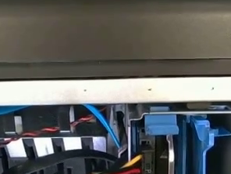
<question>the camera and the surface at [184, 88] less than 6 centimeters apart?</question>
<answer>no</answer>
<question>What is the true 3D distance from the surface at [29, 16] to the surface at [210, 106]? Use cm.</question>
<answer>9 centimeters</answer>
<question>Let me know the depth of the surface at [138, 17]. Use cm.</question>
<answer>13 centimeters</answer>
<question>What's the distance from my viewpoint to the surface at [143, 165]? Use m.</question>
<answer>0.16 meters</answer>
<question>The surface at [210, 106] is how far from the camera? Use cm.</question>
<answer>15 centimeters</answer>
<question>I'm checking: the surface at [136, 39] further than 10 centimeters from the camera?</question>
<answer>yes</answer>
